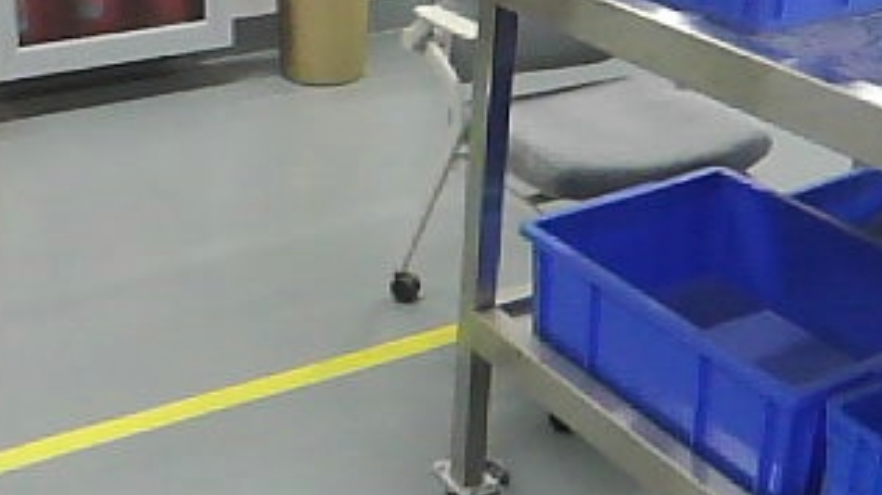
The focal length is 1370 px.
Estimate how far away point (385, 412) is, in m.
2.405
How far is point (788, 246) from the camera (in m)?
1.824
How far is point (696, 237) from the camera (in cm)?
195.7
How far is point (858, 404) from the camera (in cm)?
142.9
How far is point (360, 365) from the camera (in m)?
2.482
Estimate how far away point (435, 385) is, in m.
2.520
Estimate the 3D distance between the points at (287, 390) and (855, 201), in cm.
100.7
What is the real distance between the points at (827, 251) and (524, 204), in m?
0.607
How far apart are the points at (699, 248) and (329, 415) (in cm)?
69.3
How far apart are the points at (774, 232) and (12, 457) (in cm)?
124.0
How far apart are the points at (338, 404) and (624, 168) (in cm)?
61.9
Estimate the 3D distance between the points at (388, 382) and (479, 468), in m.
0.458
